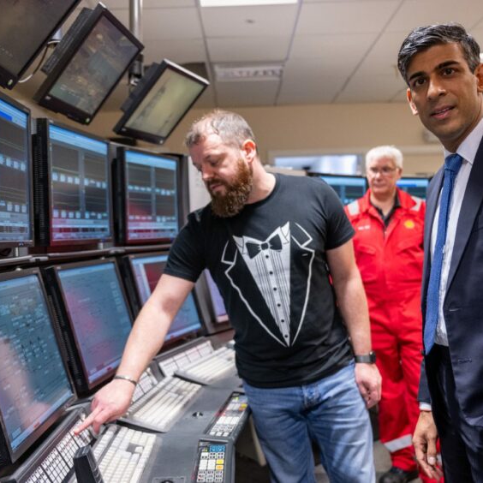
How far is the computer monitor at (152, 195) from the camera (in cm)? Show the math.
Endpoints: (147, 151), (147, 244)
True span ≈ 37.8 cm
Apparent span = 244 - 151 = 93 px
Focal length ≈ 490 px
Distance from the camera = focal length · true span / apparent span = 490 · 37.8 / 93 = 199.2 cm
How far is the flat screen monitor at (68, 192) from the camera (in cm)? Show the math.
Endpoints: (49, 118), (54, 251)
True span ≈ 40.6 cm
Apparent span = √((54 - 49)² + (251 - 118)²) = 133 px
Distance from the camera = focal length · true span / apparent span = 490 · 40.6 / 133 = 149.6 cm
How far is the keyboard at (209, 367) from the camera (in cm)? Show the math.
Endpoints: (177, 376), (233, 349)
True span ≈ 23.5 cm
Apparent span = √((233 - 177)² + (376 - 349)²) = 62 px
Distance from the camera = focal length · true span / apparent span = 490 · 23.5 / 62 = 185.7 cm
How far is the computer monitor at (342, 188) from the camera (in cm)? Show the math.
Endpoints: (308, 174), (365, 178)
True span ≈ 38.5 cm
Apparent span = √((365 - 308)² + (178 - 174)²) = 57 px
Distance from the camera = focal length · true span / apparent span = 490 · 38.5 / 57 = 331.0 cm
